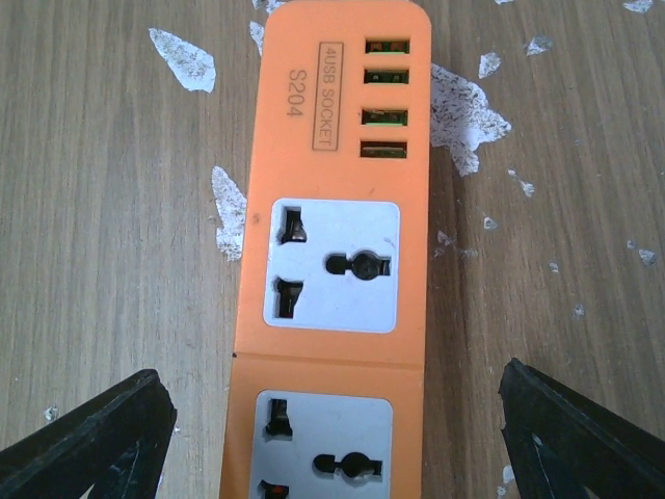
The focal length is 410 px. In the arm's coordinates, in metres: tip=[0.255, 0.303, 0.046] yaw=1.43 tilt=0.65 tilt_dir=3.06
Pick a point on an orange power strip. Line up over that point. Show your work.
Orange power strip: pixel (324, 423)
Where the gripper would land: (337, 388)
Error right in the picture ≈ -0.003 m
Error up in the picture ≈ -0.008 m
Picture right, in the arm's axes = (cos(yaw), sin(yaw)) = (cos(1.43), sin(1.43)) = (0.140, 0.990)
Picture up, in the arm's axes = (-sin(yaw), cos(yaw)) = (-0.990, 0.140)
Move = error right × picture right + error up × picture up = -0.003 × (0.140, 0.990) + (-0.008) × (-0.990, 0.140) = (0.007, -0.004) m
New position = tip + move = (0.255, 0.303) + (0.007, -0.004) = (0.262, 0.299) m
Length of the move = √(0.007² + (-0.004)²) = 0.008 m
Lined up to begin with (within 0.02 m)? 0.008 < 0.02, so yes
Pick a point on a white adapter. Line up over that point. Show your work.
White adapter: pixel (334, 250)
Where the gripper would land: (337, 388)
Error right in the picture ≈ -0.001 m
Error up in the picture ≈ 0.034 m
Picture right, in the arm's axes = (cos(yaw), sin(yaw)) = (cos(1.43), sin(1.43)) = (0.140, 0.990)
Picture up, in the arm's axes = (-sin(yaw), cos(yaw)) = (-0.990, 0.140)
Move = error right × picture right + error up × picture up = -0.001 × (0.140, 0.990) + 0.034 × (-0.990, 0.140) = (-0.034, 0.004) m
New position = tip + move = (0.255, 0.303) + (-0.034, 0.004) = (0.221, 0.307) m
Length of the move = √((-0.034)² + 0.004²) = 0.034 m
Lined up to begin with (within 0.02 m)? 0.034 ≥ 0.02, so no
